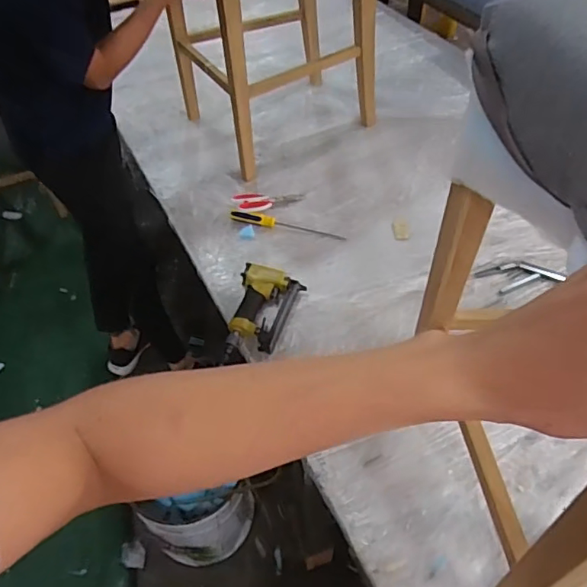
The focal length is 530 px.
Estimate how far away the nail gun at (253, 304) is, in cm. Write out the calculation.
Edge pixels: (251, 263), (225, 364)
True size across the view ≈ 21.5 cm
Size in the image = √((251 - 225)² + (364 - 263)²) = 104 px
Depth = focal length × true size / size in the image = 530 × 21.5 / 104 = 109.6 cm
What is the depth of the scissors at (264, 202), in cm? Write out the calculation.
Edge pixels: (232, 198), (304, 198)
True size across the view ≈ 17.9 cm
Size in the image = 304 - 232 = 72 px
Depth = focal length × true size / size in the image = 530 × 17.9 / 72 = 131.8 cm
